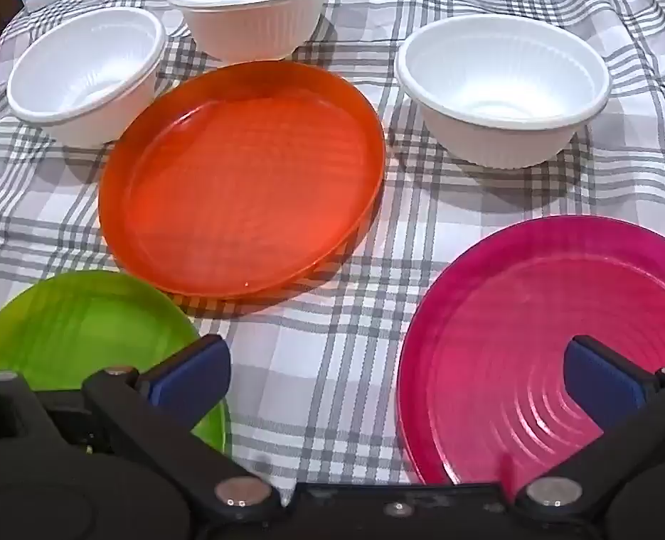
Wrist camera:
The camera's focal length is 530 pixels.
the spot at pixel (457,135) → the spot at pixel (557,435) length (cm): 17.1
green plate (x, y): (82,335)
pink plate pixel: (573,320)
the spot at pixel (310,217) → the orange plate at pixel (246,178) length (cm): 5.6
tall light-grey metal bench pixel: Not in frame.
